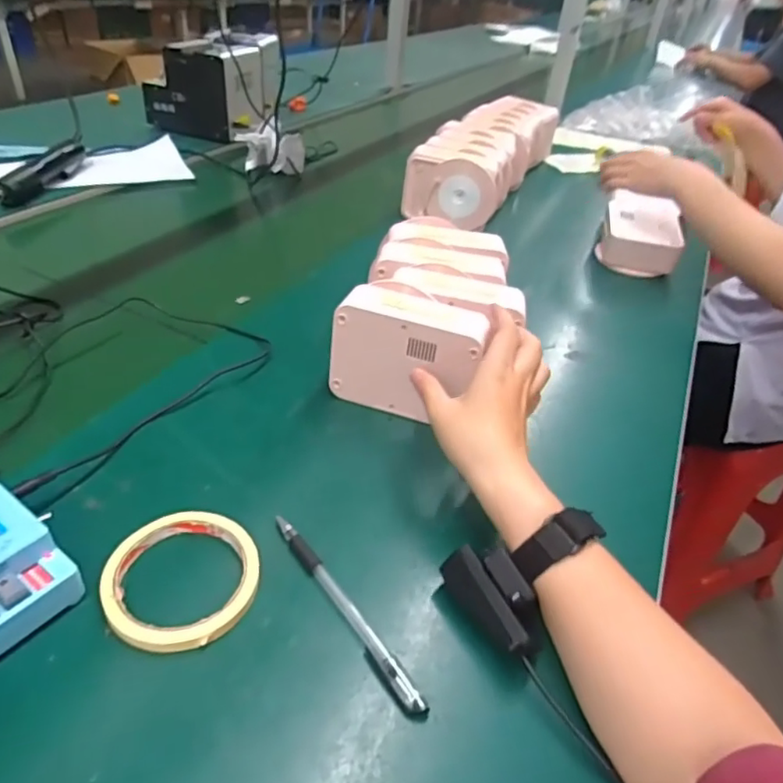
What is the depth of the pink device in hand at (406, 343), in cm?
51.2
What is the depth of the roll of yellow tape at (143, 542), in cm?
36.8
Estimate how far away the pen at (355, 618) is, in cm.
36.8
